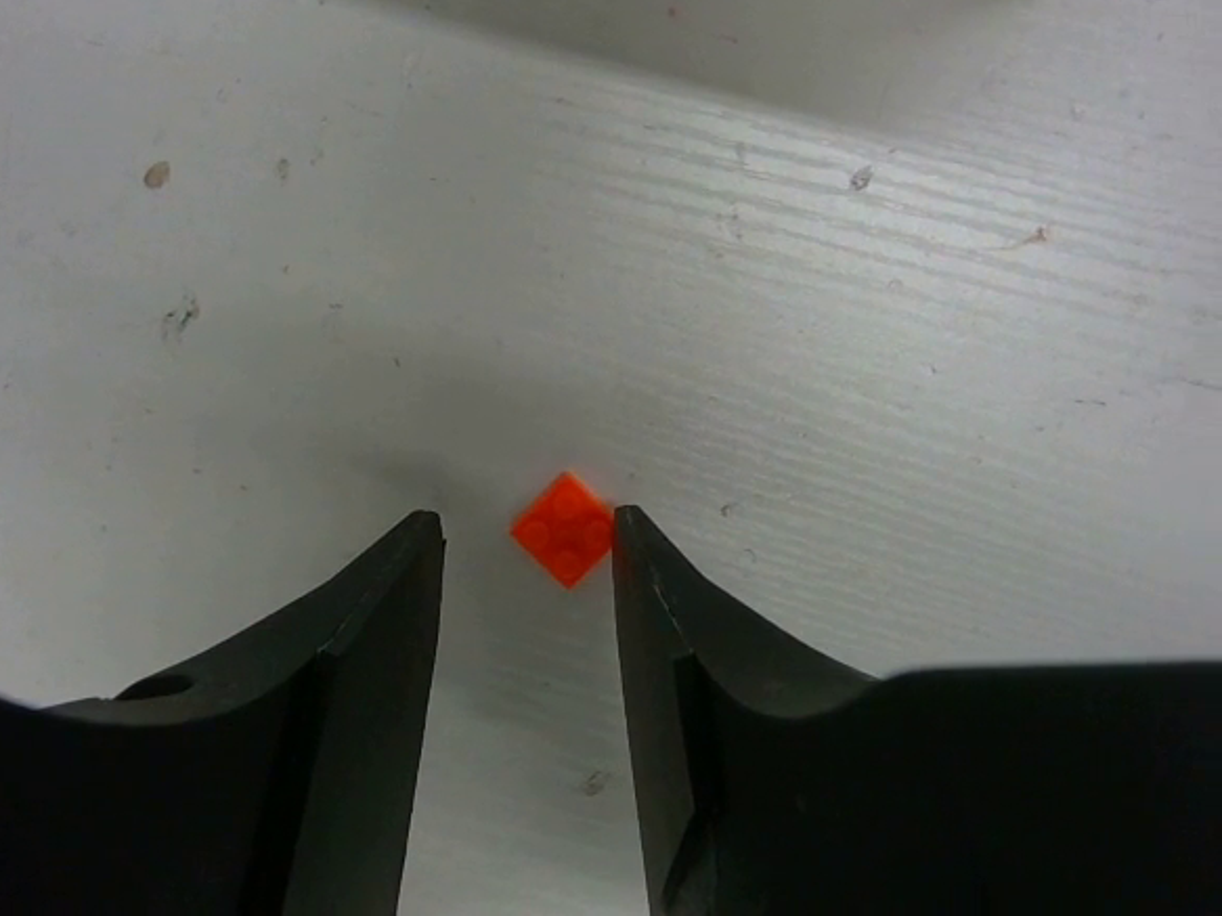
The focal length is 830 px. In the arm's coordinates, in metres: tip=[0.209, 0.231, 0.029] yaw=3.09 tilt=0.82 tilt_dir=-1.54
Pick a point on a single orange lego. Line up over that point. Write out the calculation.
Single orange lego: at (566, 531)
Where the gripper would land: (530, 520)
Gap right in the image ≈ 0.006 m
Gap up in the image ≈ -0.003 m
Image right, in the arm's axes = (cos(yaw), sin(yaw)) = (cos(3.09), sin(3.09)) = (-0.999, 0.052)
Image up, in the arm's axes = (-sin(yaw), cos(yaw)) = (-0.052, -0.999)
Move = gap right × image right + gap up × image up = 0.006 × (-0.999, 0.052) + (-0.003) × (-0.052, -0.999) = (-0.006, 0.003) m
Goal = tip + move = (0.209, 0.231) + (-0.006, 0.003) = (0.203, 0.234) m
Distance to move = √((-0.006)² + 0.003²) = 0.007 m
Lined up before moving (within 0.02 m)? 0.007 < 0.02, so yes
